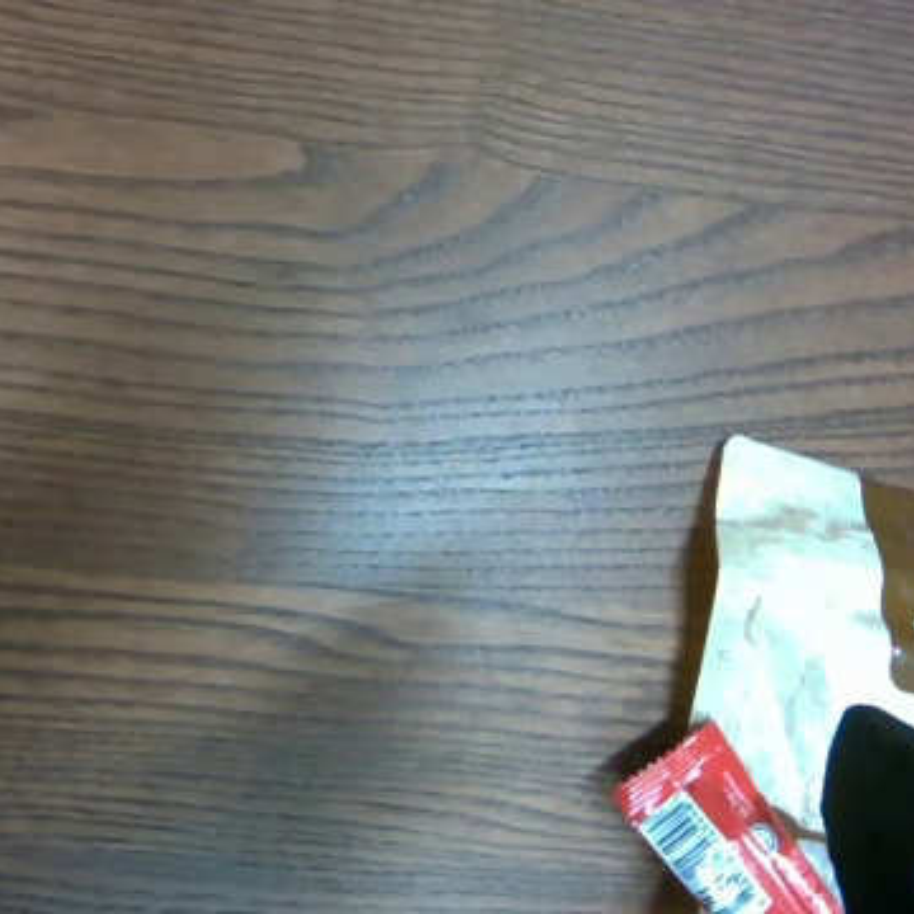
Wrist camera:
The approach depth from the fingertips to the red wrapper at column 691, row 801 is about 81 millimeters.
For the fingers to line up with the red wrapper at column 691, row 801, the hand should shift 81 millimeters right.
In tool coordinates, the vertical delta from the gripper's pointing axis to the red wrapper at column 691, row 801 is 100 millimeters down.
